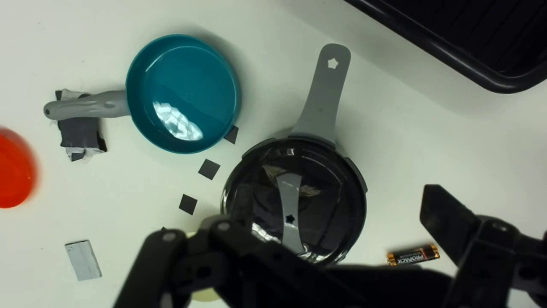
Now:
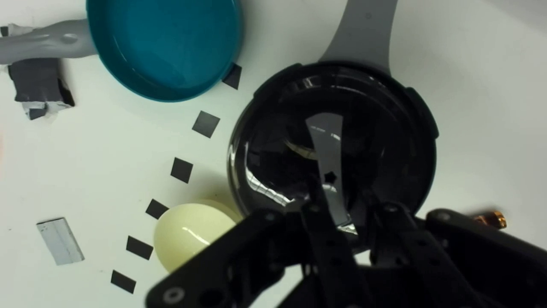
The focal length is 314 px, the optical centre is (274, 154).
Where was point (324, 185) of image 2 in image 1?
[285, 223]
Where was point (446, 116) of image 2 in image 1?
[391, 170]
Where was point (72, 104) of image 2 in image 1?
[105, 150]
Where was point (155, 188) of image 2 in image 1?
[165, 218]
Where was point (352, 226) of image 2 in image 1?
[308, 255]
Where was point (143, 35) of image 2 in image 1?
[165, 102]
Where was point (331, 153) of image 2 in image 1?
[292, 201]
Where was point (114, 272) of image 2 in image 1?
hidden
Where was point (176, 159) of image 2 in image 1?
[184, 195]
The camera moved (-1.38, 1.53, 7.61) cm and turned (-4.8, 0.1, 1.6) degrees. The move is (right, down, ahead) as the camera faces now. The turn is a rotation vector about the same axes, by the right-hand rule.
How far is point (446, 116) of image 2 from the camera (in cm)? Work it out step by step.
Same point in image 1: (391, 170)
Lens distortion: small
Corrected for the turn = (391, 170) rotated by (4.8, -0.1, -1.6) degrees = (390, 140)
Shift in x = 390 - 446 = -56 px
Pixels from centre = 390 - 274 = 116 px
Depth = (focal length * move right - pixels from centre * move ahead) / shift = (314 * (-1.38) - 116 * 7.61) / (-56) = (-433.32 - 882.76) / (-56) = -1316.08 / (-56) = 23.5 cm
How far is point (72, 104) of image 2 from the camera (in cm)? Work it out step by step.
Same point in image 1: (105, 150)
Lens distortion: small
Corrected for the turn = (105, 150) rotated by (4.8, -0.1, -1.6) degrees = (103, 128)
Shift in x = 103 - 72 = 31 px
Pixels from centre = 103 - 274 = -171 px
Depth = (focal length * move right - pixels from centre * move ahead) / shift = (314 * (-1.38) - (-171) * 7.61) / 31 = (-433.32 - (-1301.31)) / 31 = 867.99 / 31 = 28.0 cm
